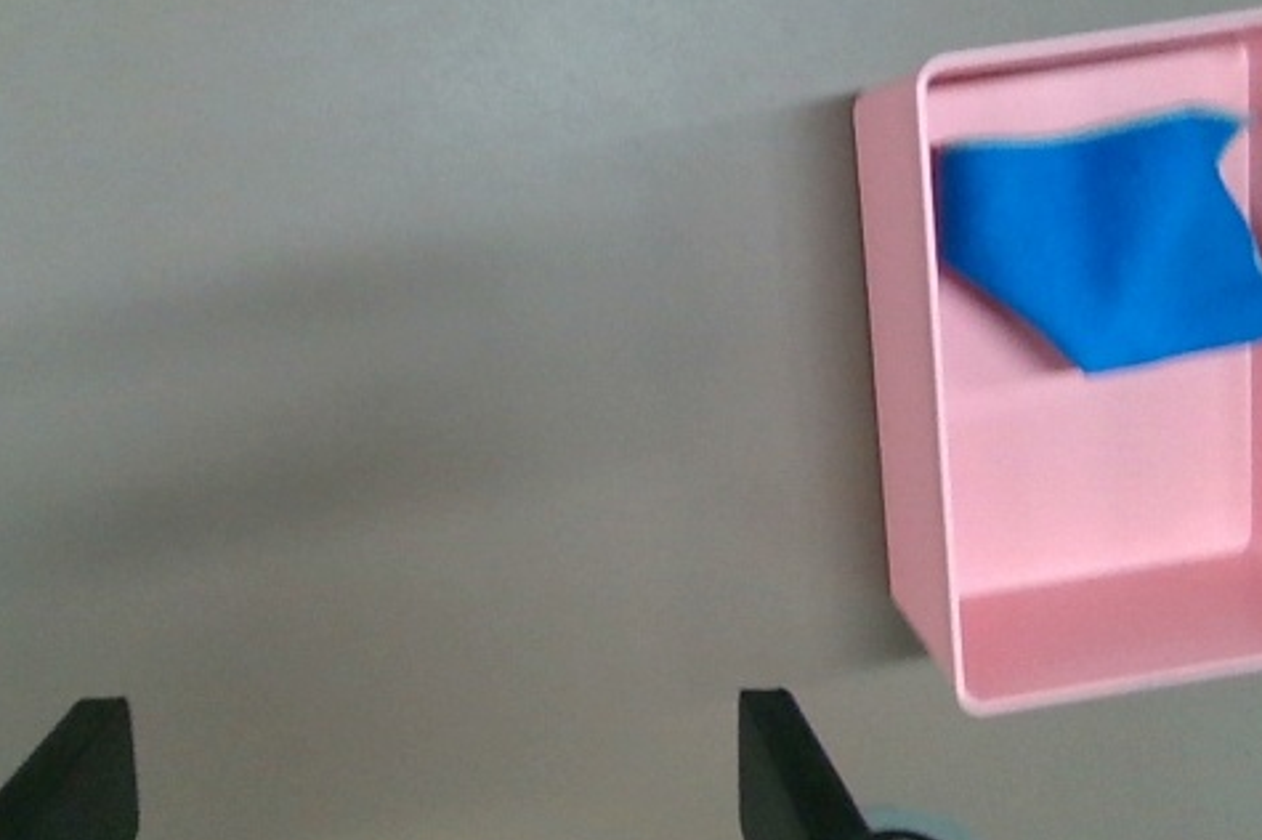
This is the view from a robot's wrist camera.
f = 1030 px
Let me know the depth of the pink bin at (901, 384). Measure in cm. roughly 53.9 centimetres
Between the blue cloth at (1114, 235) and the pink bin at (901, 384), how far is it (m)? roughly 0.146 metres
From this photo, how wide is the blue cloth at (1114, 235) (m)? roughly 0.167 metres
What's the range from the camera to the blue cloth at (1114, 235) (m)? roughly 0.553 metres
